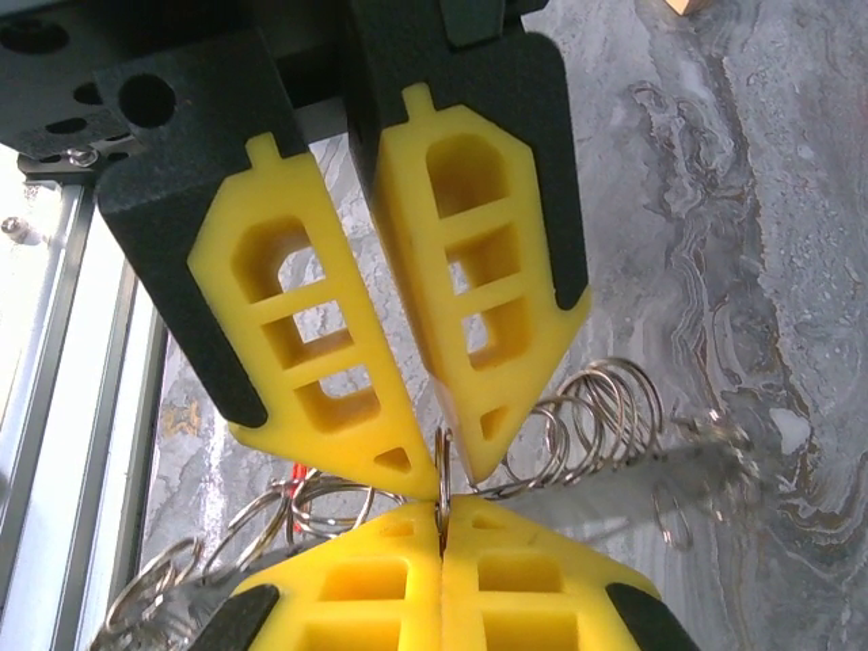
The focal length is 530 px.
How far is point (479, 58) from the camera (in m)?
0.066
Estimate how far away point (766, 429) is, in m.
0.247
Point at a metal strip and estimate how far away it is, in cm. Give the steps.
Position in the image: (37, 376)
Edges: (12, 392), (50, 401)
Apparent size = √((50 − 12)² + (401 − 392)²) = 39 px
Actual size ≈ 1.8 cm
Depth = focal length × actual size / apparent size = 530 × 1.8 / 39 = 24.5 cm
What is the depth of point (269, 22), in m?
0.066
